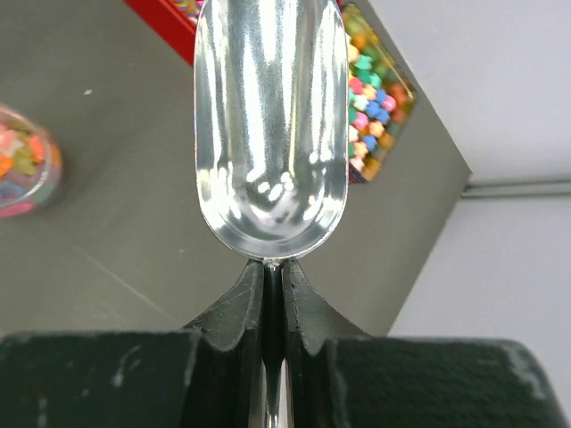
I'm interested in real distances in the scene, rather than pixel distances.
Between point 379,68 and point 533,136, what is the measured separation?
0.27 m

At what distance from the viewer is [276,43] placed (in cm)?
12.0

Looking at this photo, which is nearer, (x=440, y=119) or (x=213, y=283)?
(x=213, y=283)

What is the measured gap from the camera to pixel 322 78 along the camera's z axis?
5.02 inches

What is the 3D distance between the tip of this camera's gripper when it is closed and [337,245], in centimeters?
35.7

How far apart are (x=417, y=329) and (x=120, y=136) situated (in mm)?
515

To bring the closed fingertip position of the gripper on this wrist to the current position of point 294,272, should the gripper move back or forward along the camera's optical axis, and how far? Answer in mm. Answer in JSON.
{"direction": "back", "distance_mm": 25}

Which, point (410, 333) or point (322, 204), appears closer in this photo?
point (322, 204)

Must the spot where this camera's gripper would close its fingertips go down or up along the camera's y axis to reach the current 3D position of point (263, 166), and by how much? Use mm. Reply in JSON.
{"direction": "up", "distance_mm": 39}

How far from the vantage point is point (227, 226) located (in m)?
0.13

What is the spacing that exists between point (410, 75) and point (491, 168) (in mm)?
235

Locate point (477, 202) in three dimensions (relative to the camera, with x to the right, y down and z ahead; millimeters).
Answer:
(373, -27, 673)

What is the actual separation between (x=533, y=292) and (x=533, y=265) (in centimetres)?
4.9

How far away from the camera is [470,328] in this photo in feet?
1.69

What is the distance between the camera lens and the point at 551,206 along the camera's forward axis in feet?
1.85

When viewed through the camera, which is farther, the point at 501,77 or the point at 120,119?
the point at 501,77

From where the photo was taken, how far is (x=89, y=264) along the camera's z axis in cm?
33.5

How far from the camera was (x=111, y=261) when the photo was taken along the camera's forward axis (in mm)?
345

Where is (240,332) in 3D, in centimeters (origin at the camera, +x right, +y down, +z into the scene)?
(-1.0, 2.4, 7.4)

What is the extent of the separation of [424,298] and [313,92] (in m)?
0.56

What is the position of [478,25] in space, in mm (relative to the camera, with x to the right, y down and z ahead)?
(262, -260, 469)

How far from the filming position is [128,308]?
353mm

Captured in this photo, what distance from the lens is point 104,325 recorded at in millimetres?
342

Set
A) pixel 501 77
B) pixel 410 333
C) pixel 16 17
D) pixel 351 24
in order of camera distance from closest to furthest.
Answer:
pixel 16 17
pixel 351 24
pixel 501 77
pixel 410 333

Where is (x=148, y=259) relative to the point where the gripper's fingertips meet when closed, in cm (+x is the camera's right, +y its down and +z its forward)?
(-13.9, 2.4, 21.4)

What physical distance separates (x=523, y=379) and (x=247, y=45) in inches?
4.74

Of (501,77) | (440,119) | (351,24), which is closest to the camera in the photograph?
(351,24)
